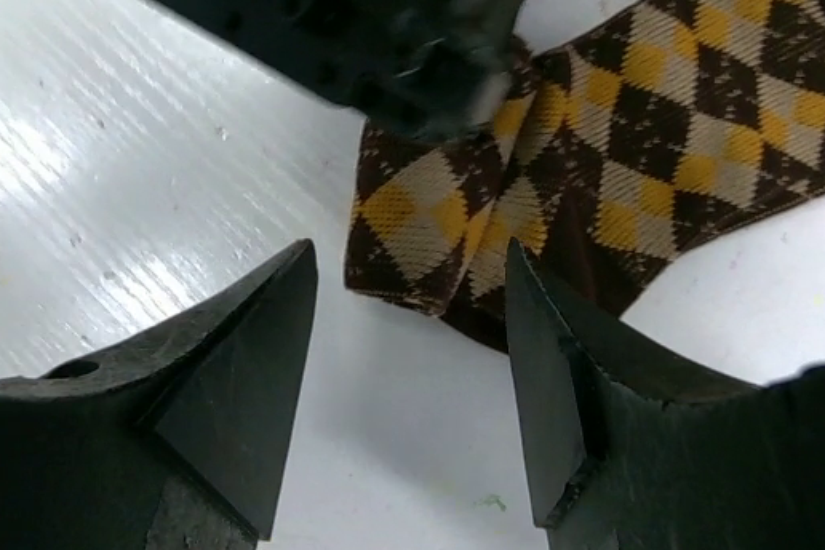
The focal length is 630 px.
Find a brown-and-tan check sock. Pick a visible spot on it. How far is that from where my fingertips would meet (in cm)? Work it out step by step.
Where the fingertips would meet: pixel (407, 260), depth ~ 14.9 cm
Brown-and-tan check sock: pixel (766, 77), depth ~ 20.8 cm
Ahead = object depth - fingertip depth = 20.8 - 14.9 = 5.9 cm
Right of the fingertips ~ 11.7 cm
Down from the fingertips ~ -5.3 cm
Total distance = sqrt(ahead**2 + right**2 + down**2) = sqrt(5.9**2 + 11.7**2 + (-5.3)**2) = 14.1 cm
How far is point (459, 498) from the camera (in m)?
0.19
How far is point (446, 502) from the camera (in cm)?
19.3
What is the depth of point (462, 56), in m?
0.09
